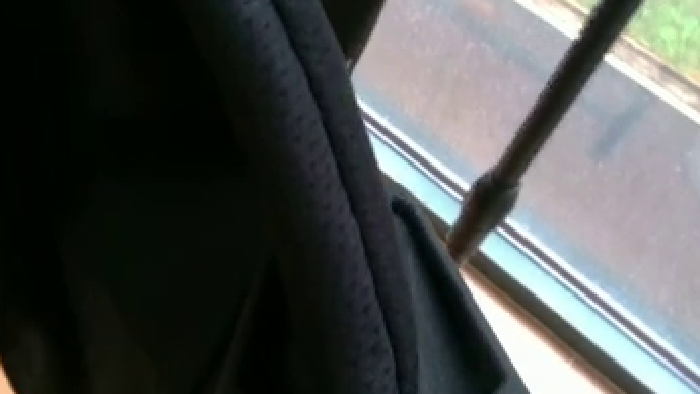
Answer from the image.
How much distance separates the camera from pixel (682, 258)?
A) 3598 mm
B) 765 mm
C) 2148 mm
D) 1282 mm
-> D
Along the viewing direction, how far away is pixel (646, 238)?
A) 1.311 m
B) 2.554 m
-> A
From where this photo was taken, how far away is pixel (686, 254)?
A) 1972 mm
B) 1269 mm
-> B
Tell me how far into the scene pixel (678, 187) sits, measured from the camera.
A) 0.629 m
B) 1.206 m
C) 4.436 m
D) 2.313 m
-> B
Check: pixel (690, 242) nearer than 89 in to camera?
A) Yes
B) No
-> A
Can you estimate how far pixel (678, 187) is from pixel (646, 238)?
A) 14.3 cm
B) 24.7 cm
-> A
